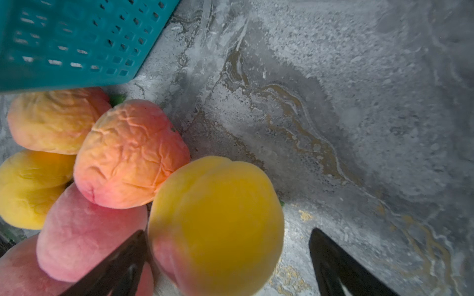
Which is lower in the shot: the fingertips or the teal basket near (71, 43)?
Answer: In the shot, the fingertips appear lower than the teal basket near (71, 43).
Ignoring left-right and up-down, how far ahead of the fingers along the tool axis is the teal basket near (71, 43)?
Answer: 5.5 cm forward.
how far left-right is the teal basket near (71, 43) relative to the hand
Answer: Looks like 9.9 cm left.
